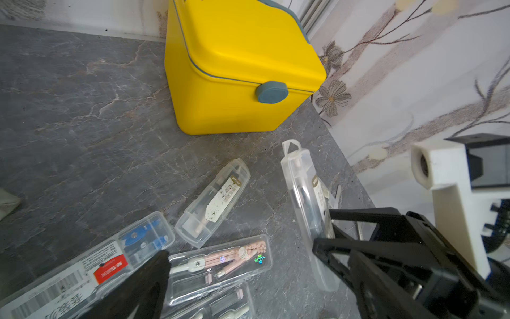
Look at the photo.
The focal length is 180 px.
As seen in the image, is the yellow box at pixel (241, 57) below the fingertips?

No

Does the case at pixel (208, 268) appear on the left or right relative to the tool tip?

Left

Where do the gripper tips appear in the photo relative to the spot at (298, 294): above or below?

Above

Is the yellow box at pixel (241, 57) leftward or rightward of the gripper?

Left

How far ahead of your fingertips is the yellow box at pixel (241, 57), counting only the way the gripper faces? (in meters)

0.146 m

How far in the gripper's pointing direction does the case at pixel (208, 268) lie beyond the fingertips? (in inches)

3.0 in

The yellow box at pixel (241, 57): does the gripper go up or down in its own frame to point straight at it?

Up

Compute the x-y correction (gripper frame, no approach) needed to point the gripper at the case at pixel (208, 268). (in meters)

Left: 0.063 m, then down: 0.123 m

